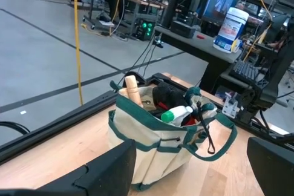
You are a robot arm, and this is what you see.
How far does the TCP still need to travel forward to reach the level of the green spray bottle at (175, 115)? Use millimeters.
Roughly 172 mm.
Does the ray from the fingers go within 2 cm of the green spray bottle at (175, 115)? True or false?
False.
